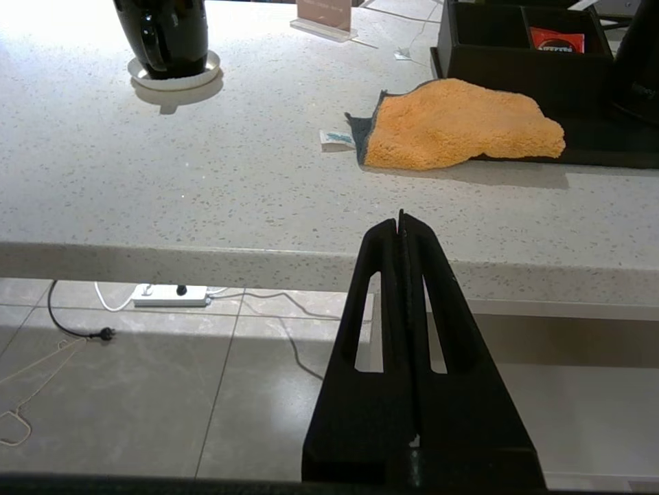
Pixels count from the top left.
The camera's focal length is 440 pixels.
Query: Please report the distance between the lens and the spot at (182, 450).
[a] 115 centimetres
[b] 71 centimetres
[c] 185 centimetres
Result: a
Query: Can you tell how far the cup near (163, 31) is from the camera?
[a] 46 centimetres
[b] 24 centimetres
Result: a
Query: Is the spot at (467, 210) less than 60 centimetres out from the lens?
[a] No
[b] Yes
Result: b
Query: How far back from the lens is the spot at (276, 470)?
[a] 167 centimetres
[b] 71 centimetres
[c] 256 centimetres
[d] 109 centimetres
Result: d
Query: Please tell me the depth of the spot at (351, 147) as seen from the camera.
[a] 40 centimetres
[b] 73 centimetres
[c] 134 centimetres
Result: a
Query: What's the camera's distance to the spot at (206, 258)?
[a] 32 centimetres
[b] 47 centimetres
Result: a
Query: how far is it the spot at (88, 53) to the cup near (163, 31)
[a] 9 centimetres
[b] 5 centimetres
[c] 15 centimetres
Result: c
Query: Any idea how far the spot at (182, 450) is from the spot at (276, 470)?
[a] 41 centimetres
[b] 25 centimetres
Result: b
